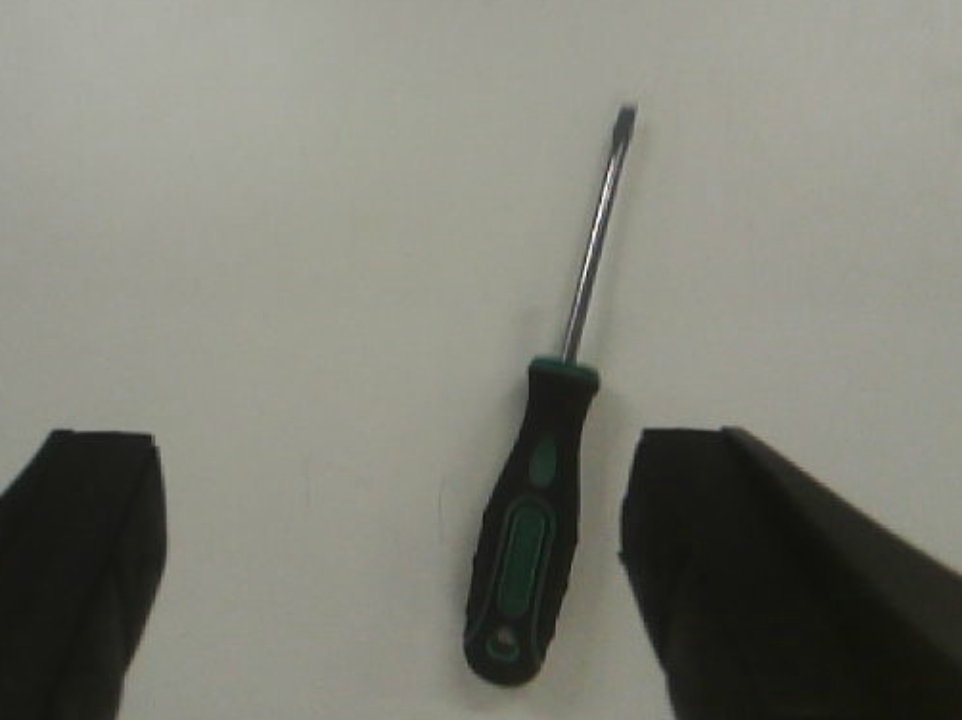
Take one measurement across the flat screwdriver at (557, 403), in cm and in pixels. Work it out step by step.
True size ≈ 21.0 cm
Opposite edges: (496, 682), (624, 105)
Size in pixels = √((624 − 496)² + (682 − 105)²) = 591 px
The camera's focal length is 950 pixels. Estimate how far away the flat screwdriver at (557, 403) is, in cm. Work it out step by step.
Depth = focal length × true size ÷ size in pixels = 950 × 21.0 ÷ 591 = 33.8 cm
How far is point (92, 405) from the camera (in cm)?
38.4
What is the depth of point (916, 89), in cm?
34.7
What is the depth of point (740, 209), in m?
0.349
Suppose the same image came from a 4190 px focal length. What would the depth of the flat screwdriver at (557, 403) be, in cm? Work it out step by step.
Depth = focal length × true size ÷ size in pixels = 4190 × 21.0 ÷ 591 = 148.9 cm
